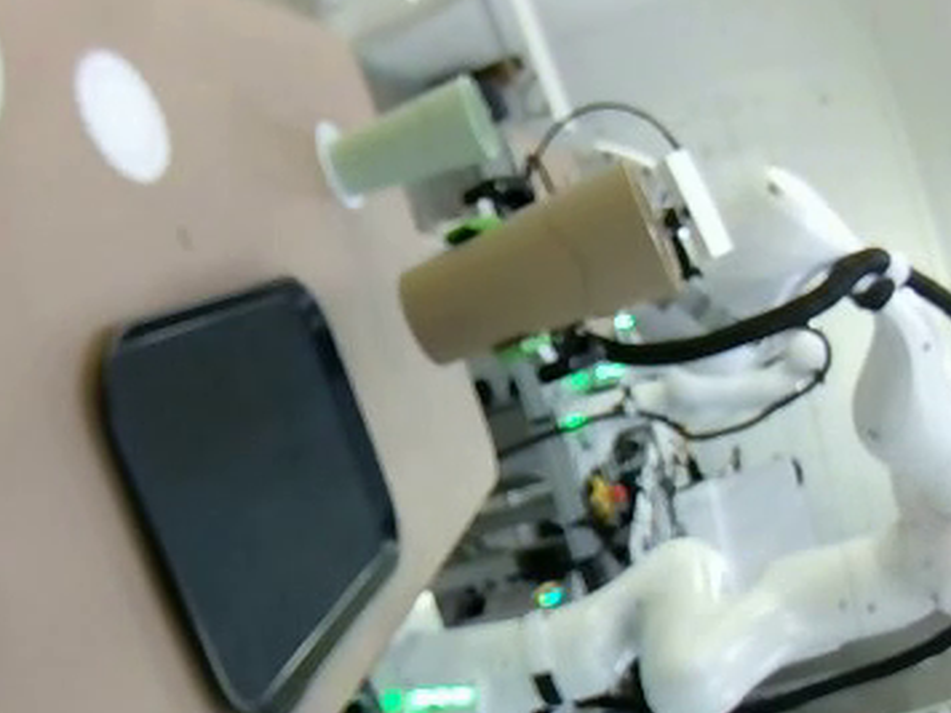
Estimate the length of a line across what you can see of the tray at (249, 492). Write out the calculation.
Physical size ≈ 25.9 cm
Opposite edges: (189, 309), (321, 661)
Size in pixels = √((321 − 189)² + (661 − 309)²) = 376 px
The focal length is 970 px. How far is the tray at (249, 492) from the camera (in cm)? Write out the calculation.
Distance = focal length × physical size ÷ size in pixels = 970 × 25.9 ÷ 376 = 66.8 cm
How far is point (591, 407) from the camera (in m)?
2.470
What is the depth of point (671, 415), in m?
2.380
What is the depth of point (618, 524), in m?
2.482
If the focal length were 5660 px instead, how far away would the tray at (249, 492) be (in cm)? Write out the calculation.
Distance = focal length × physical size ÷ size in pixels = 5660 × 25.9 ÷ 376 = 389.9 cm
